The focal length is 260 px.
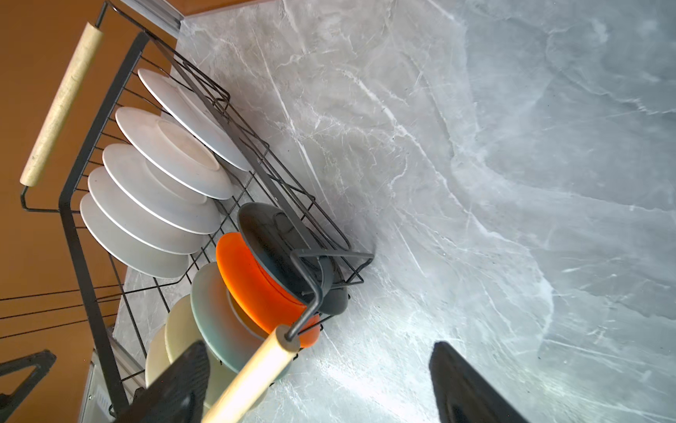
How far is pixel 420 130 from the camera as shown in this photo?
1.060 ft

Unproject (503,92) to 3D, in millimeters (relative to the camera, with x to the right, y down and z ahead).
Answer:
(176, -119, 289)

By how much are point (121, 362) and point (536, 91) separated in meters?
0.852

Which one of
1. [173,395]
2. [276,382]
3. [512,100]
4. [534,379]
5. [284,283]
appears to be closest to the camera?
[173,395]

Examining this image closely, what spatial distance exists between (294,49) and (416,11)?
0.626 ft

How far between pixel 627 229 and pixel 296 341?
291 mm

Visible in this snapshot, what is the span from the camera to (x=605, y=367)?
0.239 m

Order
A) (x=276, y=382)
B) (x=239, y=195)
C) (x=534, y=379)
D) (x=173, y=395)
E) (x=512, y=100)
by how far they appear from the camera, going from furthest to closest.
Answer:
(x=239, y=195), (x=276, y=382), (x=512, y=100), (x=534, y=379), (x=173, y=395)

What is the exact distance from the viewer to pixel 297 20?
424 millimetres

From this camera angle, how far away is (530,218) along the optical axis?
0.270 meters

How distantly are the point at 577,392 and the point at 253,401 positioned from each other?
0.908 ft

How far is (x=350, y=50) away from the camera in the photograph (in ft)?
1.232

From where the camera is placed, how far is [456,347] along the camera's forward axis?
28.6 cm

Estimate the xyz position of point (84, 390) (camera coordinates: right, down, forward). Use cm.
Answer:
(-62.1, 41.0, 61.3)

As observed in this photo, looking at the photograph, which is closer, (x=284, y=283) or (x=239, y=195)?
(x=284, y=283)

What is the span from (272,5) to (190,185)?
0.347 m

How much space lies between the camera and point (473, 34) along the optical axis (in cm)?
30.7

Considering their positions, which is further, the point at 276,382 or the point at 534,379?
the point at 276,382

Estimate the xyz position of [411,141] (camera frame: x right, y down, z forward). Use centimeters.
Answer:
(8.9, -8.1, 32.6)

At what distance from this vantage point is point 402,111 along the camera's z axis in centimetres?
33.5

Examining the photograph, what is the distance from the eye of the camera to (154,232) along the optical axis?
338mm

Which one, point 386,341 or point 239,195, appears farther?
point 239,195

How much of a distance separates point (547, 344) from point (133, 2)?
0.882m
